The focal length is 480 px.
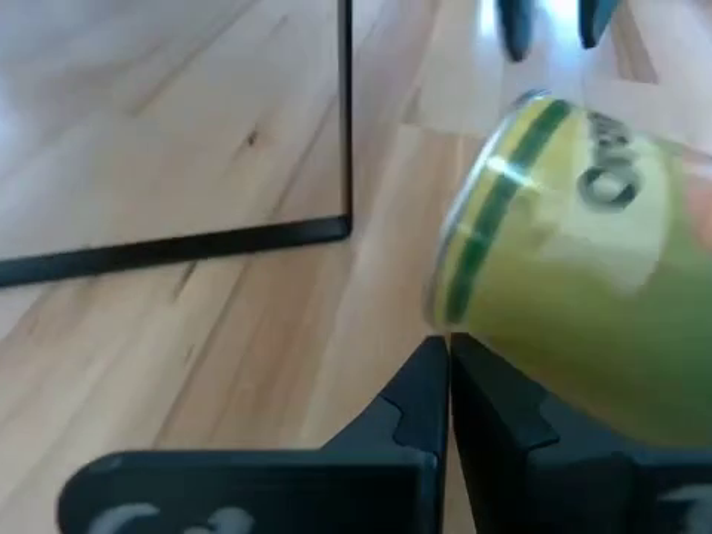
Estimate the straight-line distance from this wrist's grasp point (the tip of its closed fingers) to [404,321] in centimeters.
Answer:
3.9

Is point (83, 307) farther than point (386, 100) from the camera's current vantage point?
No

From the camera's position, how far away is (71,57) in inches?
9.96

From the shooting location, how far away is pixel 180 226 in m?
0.174

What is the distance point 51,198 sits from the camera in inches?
7.21

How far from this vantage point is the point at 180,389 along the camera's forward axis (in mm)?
132

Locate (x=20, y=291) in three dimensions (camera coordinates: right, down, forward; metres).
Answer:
(-0.101, 0.007, 0.155)

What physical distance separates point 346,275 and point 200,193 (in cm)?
6.7

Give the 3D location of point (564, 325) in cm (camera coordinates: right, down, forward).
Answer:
(4.2, 1.2, 9.3)

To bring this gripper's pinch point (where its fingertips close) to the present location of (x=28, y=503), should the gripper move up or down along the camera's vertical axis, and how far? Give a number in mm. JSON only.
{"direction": "down", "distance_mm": 33}

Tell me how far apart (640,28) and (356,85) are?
0.681 ft

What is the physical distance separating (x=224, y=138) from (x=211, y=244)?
6.3 centimetres

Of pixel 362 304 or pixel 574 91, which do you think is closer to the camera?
pixel 362 304

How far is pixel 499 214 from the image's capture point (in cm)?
9.6

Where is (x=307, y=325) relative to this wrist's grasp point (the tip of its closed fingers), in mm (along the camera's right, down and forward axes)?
(-35, -3, 38)

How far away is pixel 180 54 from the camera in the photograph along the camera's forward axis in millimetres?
259

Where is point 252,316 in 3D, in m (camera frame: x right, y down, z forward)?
(-0.031, 0.015, 0.148)

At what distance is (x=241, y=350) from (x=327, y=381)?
27 mm

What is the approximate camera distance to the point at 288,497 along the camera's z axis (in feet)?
0.121

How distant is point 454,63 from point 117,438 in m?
0.235

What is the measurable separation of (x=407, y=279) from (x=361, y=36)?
0.185m

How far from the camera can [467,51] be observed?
0.888 ft

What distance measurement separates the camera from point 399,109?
0.228m

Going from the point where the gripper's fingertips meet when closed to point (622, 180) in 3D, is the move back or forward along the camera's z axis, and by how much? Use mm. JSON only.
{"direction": "back", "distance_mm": 19}

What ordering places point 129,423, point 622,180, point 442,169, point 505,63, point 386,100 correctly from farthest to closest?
point 505,63
point 386,100
point 442,169
point 129,423
point 622,180

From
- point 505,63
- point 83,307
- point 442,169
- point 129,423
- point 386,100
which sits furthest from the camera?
point 505,63

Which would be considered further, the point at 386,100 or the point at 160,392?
the point at 386,100
